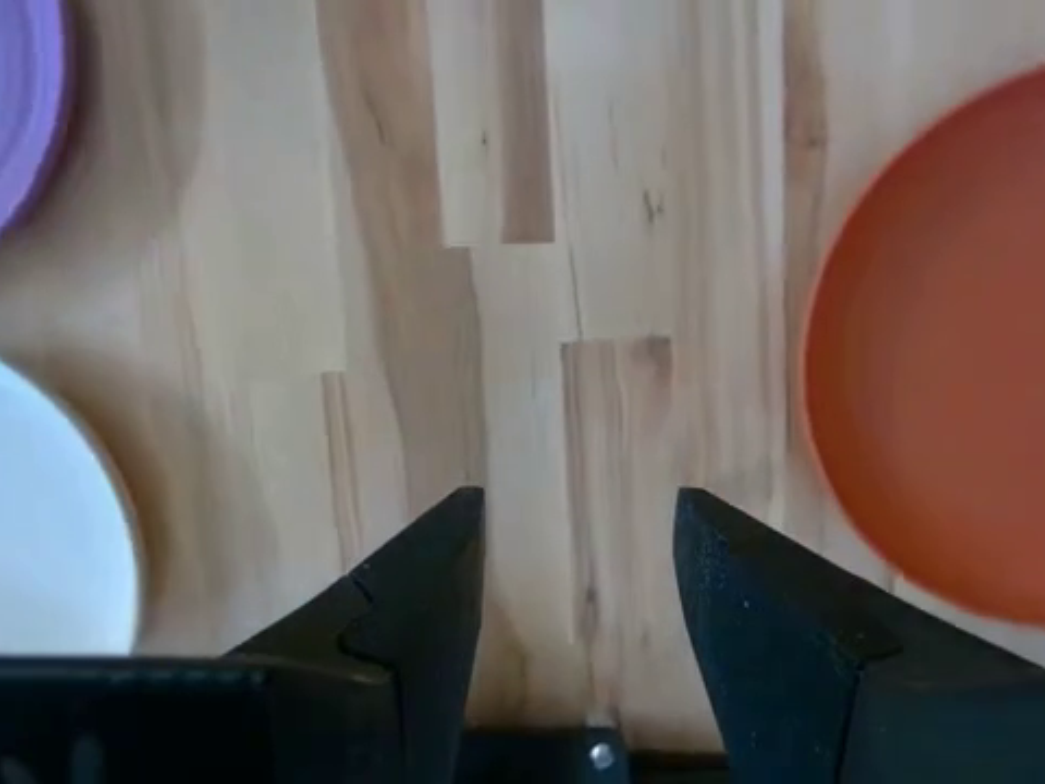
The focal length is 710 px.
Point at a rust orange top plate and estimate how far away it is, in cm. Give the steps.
Pixel: (1011, 358)
Edges: (1010, 83), (1010, 617)
Size in the image = 617 - 83 = 534 px
Physical size ≈ 18.6 cm
Depth = focal length · physical size / size in the image = 710 · 18.6 / 534 = 24.7 cm
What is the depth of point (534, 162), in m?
0.27
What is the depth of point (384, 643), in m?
0.06
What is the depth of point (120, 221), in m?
0.29
